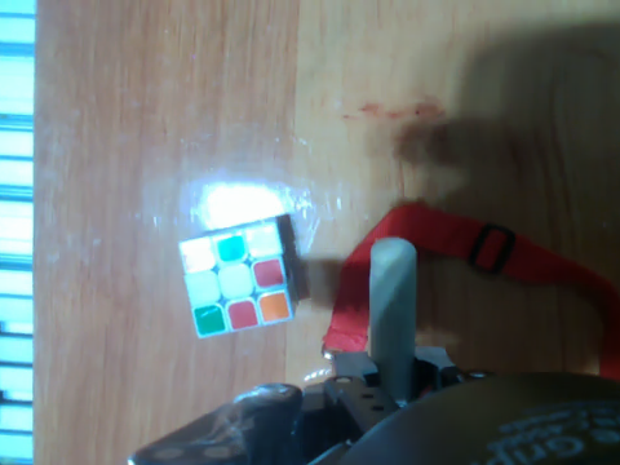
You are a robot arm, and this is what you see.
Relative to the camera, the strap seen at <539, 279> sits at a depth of 36.6 cm.
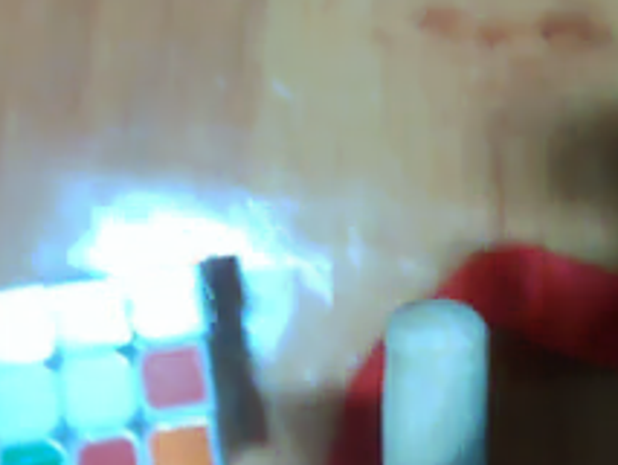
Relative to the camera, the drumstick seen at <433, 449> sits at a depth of 16.2 cm.
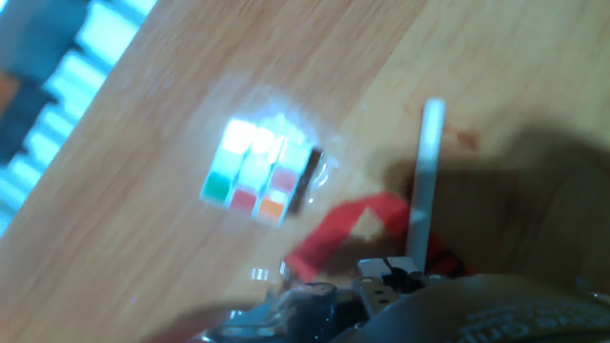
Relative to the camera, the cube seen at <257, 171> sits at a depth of 26.8 cm.
